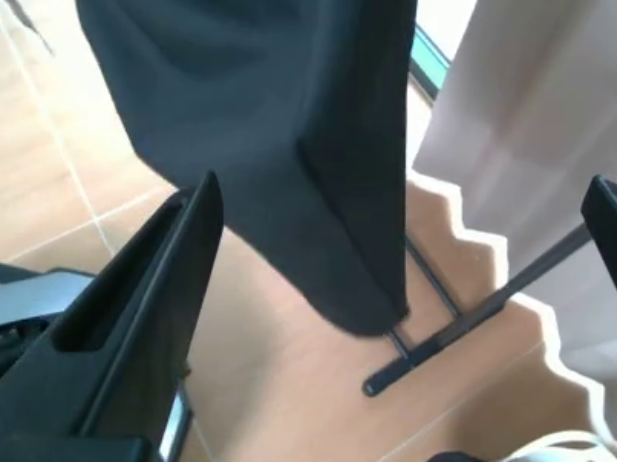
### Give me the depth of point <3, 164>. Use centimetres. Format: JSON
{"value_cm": 127.7}

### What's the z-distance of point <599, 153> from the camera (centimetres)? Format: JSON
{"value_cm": 75.8}

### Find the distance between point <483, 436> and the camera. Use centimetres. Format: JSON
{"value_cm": 108.3}

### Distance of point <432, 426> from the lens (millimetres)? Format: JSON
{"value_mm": 1095}

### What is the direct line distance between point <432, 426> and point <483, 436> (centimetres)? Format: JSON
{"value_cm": 11.7}

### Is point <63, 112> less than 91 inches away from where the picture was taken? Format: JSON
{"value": true}

